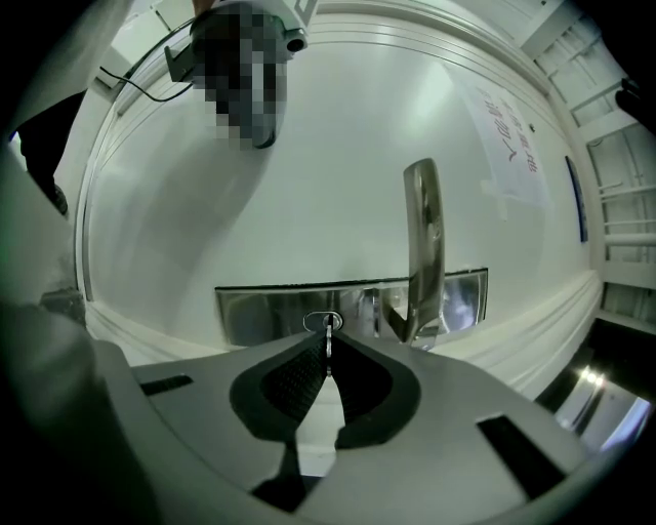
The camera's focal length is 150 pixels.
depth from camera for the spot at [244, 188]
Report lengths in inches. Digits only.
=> 6
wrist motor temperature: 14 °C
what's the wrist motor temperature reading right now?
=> 14 °c
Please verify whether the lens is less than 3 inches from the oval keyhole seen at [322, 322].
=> No
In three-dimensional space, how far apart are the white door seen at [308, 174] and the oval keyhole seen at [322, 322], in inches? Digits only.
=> 6
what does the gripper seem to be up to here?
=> it seems to be working at the lock of a white door, maybe with a key.
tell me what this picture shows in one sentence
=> a wide-angle view of a gripper with black fingertips right in front of a white door's shiny metal lock plate and lever handle.
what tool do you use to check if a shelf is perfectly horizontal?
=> a spirit level
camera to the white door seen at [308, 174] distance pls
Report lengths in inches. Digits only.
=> 6
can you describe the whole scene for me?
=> a gripper with dark fingertips points at a shiny metal plate with a lever handle on a pale door. a paper sign with reddish writing is stuck on the door, and part of the view near the top is pixelated. off to the right there's a white structure with beams and pipes.
